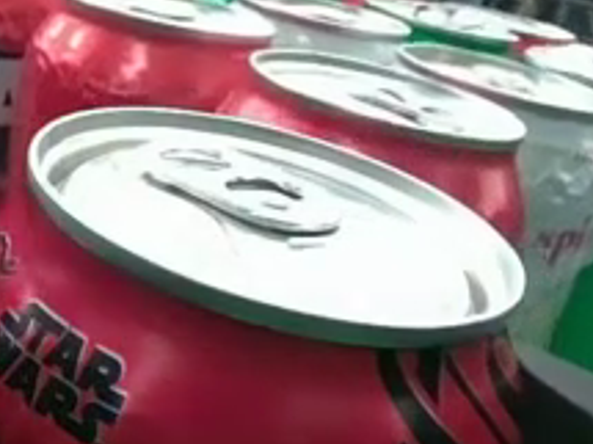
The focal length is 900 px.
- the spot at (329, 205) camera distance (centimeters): 10
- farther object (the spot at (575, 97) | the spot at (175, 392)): spot at (575, 97)
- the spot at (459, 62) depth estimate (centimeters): 24
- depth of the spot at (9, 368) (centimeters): 8
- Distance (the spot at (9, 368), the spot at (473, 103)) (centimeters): 13
